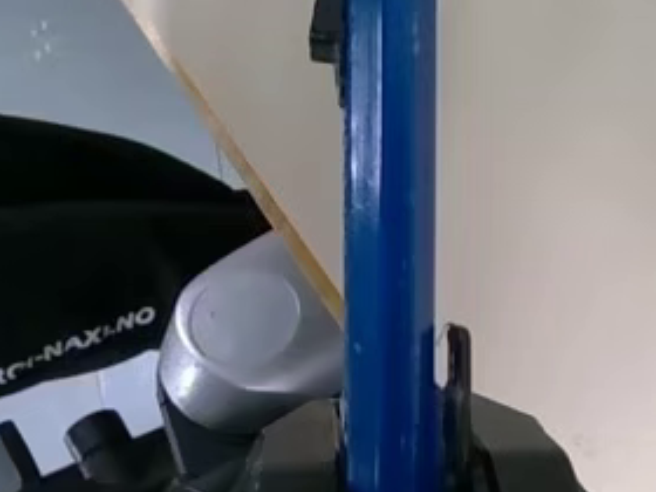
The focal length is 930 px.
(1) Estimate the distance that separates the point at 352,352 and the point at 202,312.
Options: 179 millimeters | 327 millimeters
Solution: 327 millimeters
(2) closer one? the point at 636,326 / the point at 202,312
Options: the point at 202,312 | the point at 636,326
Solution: the point at 636,326
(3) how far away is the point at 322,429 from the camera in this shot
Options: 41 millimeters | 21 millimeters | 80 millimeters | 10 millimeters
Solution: 80 millimeters
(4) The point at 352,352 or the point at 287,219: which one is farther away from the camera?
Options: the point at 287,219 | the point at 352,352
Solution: the point at 287,219
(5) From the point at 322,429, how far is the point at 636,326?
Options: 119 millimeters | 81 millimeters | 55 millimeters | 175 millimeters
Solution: 119 millimeters
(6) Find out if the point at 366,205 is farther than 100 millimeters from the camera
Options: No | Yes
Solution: No
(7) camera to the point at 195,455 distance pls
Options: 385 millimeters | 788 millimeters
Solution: 385 millimeters
